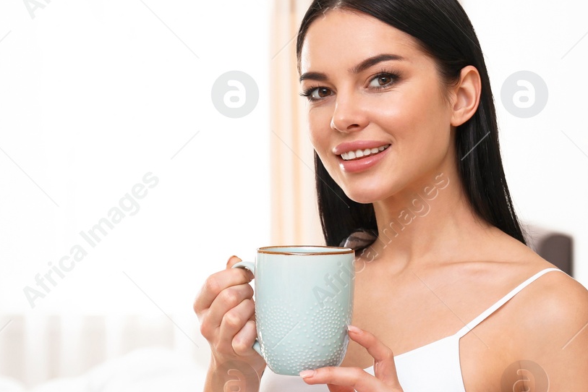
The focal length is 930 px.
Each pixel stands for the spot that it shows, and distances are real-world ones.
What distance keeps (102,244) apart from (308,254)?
2.68 metres

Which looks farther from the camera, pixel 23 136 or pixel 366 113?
pixel 23 136

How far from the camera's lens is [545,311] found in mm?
934

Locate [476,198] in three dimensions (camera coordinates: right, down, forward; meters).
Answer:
(0.22, 0.00, 1.10)

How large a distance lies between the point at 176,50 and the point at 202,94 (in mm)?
179

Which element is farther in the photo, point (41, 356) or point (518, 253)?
point (41, 356)

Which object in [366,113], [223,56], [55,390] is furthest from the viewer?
[223,56]

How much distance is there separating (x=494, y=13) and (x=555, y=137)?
1.69ft

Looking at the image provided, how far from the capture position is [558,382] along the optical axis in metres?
0.90

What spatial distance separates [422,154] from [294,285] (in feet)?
0.86

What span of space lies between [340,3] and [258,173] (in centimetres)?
238

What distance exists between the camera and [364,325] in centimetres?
107

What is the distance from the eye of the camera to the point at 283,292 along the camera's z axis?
830 millimetres

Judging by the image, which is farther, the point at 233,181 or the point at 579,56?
the point at 233,181

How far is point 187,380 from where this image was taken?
2.20m

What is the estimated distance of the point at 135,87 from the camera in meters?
3.41

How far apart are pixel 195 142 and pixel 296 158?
0.36m

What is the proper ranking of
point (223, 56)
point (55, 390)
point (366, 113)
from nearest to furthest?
point (366, 113) → point (55, 390) → point (223, 56)

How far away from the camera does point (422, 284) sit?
1055mm

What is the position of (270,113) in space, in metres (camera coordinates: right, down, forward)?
(-0.08, -0.29, 3.38)

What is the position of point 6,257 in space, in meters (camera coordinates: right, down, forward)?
(-1.03, 0.22, 3.46)

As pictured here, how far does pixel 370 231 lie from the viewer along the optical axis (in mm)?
1232

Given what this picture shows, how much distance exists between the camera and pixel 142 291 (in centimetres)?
343
